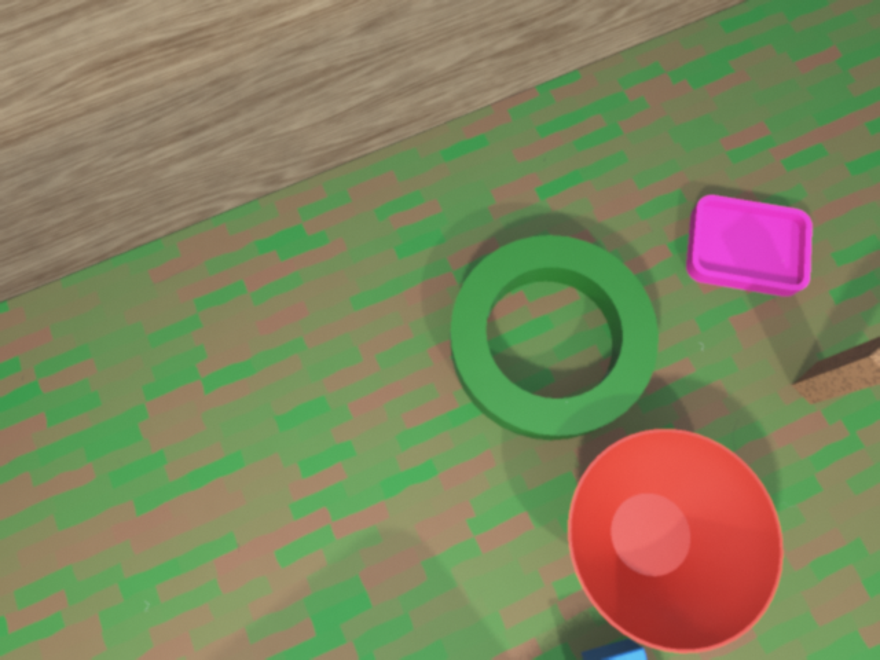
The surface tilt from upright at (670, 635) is 32 degrees.
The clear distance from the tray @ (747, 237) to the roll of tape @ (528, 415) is 0.040m.
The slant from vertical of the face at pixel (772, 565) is 29 degrees.
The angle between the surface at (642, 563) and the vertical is 90 degrees.
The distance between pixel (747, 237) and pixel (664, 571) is 0.204m.
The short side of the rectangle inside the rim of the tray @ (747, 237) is 0.046m.
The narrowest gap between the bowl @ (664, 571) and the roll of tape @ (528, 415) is 0.017m.
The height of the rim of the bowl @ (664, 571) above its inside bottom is 0.039m.
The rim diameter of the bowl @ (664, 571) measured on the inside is 0.101m.
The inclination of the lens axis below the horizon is 74 degrees.
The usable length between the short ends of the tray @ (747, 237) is 0.062m.
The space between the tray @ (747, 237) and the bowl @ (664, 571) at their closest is 0.105m.
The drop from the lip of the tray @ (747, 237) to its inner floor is 0.008m.
